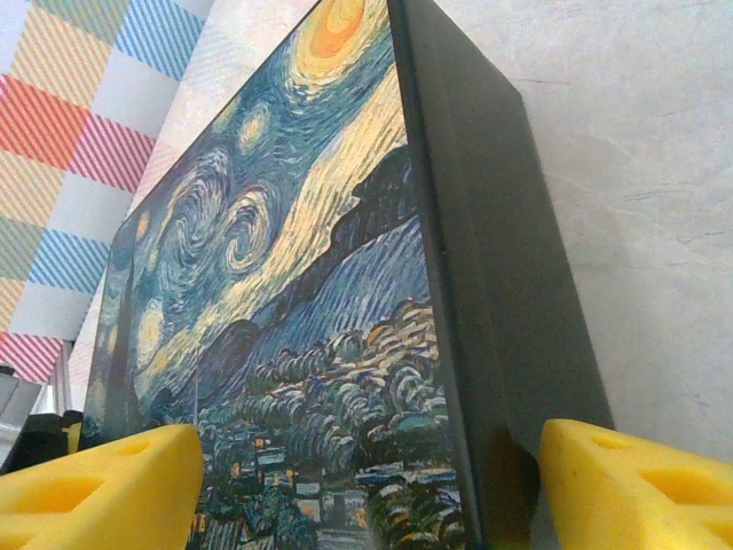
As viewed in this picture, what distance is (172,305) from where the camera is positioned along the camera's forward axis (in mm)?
187

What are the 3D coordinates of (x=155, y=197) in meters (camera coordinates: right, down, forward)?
(-0.108, -0.042, 0.236)

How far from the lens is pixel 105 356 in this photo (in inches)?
9.40

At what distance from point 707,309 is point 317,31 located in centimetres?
14.5

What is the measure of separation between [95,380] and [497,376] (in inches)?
9.19

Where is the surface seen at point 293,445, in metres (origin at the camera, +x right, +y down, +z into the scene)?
(-0.016, 0.041, 0.110)

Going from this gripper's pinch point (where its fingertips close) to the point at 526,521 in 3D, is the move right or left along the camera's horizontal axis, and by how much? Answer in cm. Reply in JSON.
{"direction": "right", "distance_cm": 2.9}

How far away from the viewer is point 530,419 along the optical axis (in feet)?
0.32

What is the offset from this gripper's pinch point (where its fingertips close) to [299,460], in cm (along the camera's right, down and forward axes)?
(-1.6, 0.9, 1.4)

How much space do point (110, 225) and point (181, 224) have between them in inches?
21.69

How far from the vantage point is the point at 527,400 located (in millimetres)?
98

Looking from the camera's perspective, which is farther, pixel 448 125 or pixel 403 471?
pixel 448 125

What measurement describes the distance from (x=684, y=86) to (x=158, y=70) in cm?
63.3

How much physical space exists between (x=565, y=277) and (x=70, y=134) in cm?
65.4

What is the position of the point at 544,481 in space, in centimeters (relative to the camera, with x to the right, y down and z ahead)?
(3.7, 4.2, 9.1)

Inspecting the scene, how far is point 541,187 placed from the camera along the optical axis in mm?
163

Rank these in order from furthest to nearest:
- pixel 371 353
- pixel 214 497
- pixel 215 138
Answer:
1. pixel 215 138
2. pixel 214 497
3. pixel 371 353

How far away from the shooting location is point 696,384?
0.12m

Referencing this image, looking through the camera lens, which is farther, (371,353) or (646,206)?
(646,206)

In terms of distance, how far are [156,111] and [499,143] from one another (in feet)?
2.02

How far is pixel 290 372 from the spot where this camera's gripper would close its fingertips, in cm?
3.3

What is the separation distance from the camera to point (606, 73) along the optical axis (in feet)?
0.54

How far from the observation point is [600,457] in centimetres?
7.2

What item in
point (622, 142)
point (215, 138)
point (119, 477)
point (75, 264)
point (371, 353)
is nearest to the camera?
point (119, 477)

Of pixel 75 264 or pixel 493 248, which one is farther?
pixel 75 264

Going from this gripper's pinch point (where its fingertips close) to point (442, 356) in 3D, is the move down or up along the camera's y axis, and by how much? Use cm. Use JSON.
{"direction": "up", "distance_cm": 2.0}

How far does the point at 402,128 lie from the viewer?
0.348 feet
